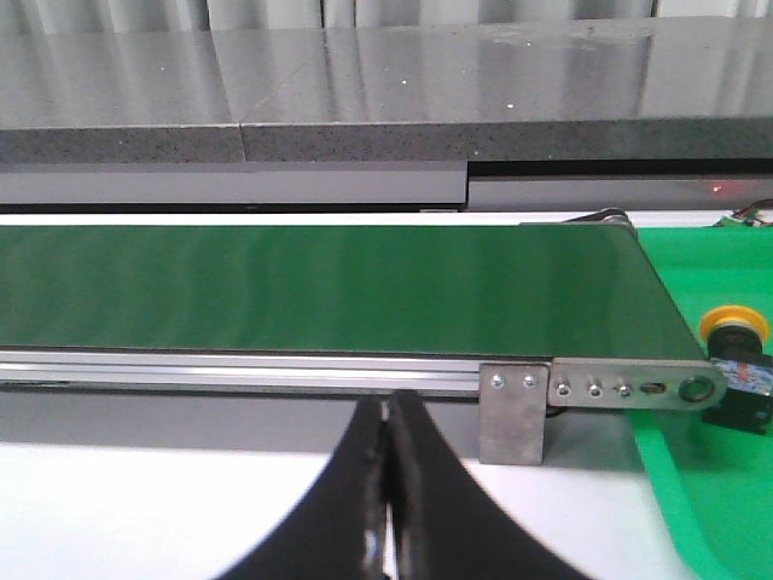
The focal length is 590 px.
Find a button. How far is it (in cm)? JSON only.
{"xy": [737, 369], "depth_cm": 34.2}
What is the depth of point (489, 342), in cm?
31.0
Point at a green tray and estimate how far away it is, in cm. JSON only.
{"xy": [707, 509], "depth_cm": 29.8}
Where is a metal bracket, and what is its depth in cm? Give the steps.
Location: (513, 412)
Edges: (478, 413), (545, 415)
Size in pixels = sqrt((545 - 478)**2 + (415 - 413)**2) = 67 px
Actual size ~ 3.4 cm
Depth = focal length * actual size / size in pixels = 590 * 3.4 / 67 = 29.9 cm
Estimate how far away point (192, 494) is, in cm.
32.5
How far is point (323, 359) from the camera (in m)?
0.310
